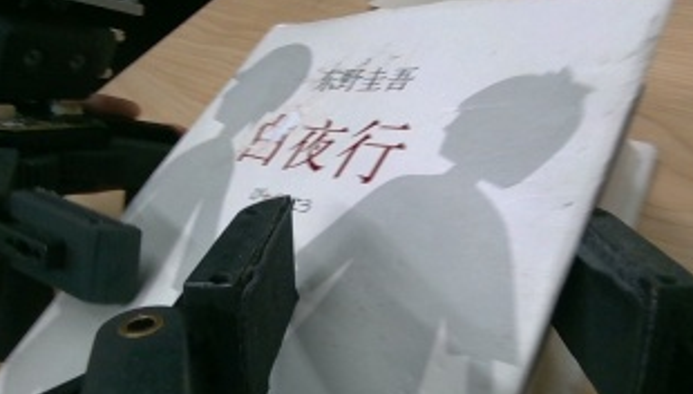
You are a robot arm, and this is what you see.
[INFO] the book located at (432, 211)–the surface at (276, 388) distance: 4.4 cm.
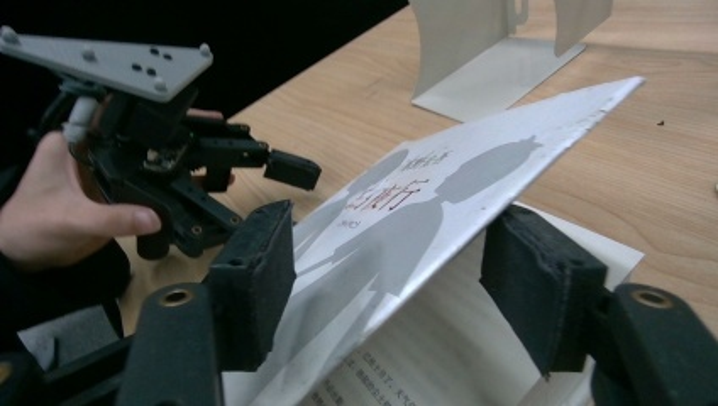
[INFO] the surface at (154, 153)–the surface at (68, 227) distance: 6.4 cm.
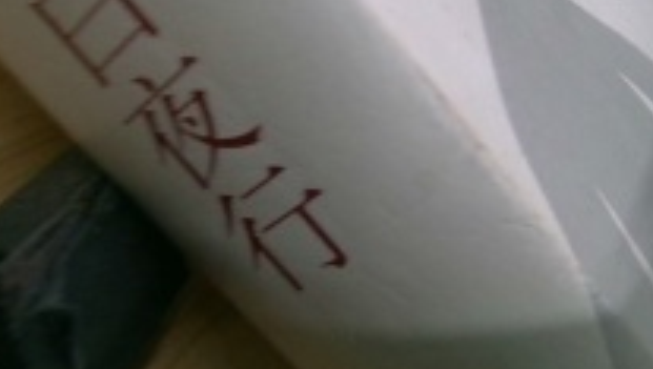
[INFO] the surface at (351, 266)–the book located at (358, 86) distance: 1.7 cm.
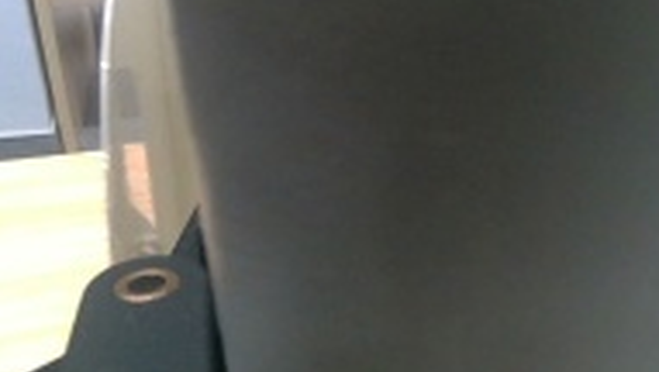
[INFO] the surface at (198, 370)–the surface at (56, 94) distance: 158.1 cm.
